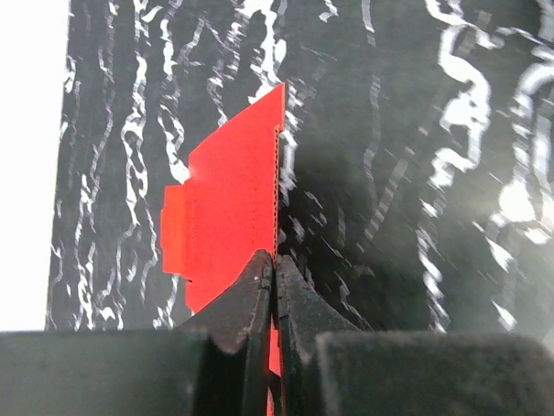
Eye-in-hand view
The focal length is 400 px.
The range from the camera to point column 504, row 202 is 22.0 cm.
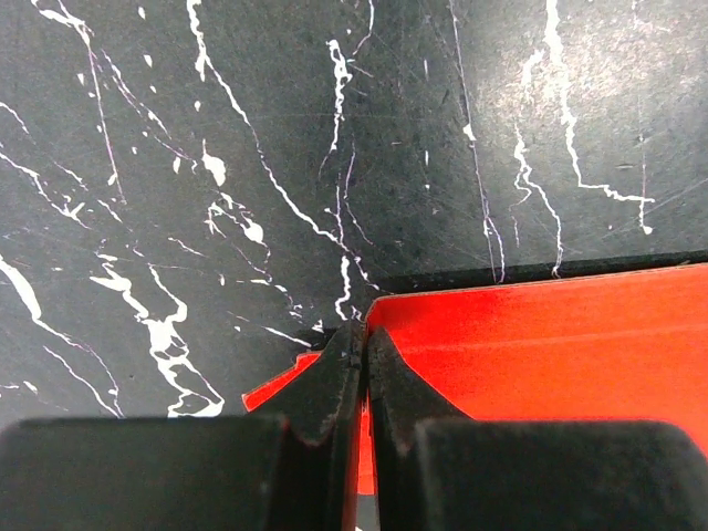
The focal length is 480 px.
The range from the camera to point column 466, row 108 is 11.7 cm.
